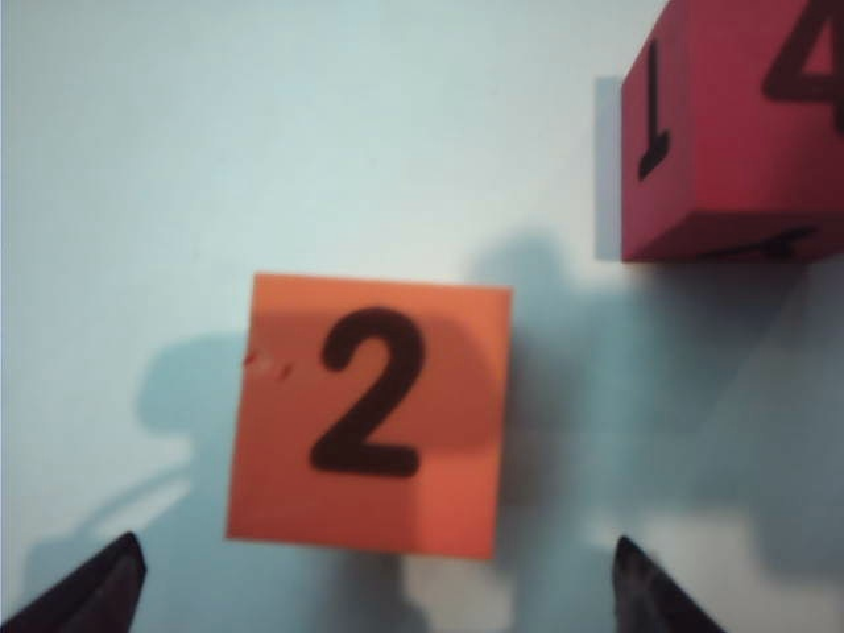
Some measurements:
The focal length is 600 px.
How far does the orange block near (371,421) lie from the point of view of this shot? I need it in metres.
0.112 metres
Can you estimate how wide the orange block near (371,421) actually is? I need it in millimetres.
50 millimetres
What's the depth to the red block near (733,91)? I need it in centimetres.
11.6 centimetres
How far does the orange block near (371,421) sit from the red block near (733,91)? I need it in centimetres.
9.4 centimetres
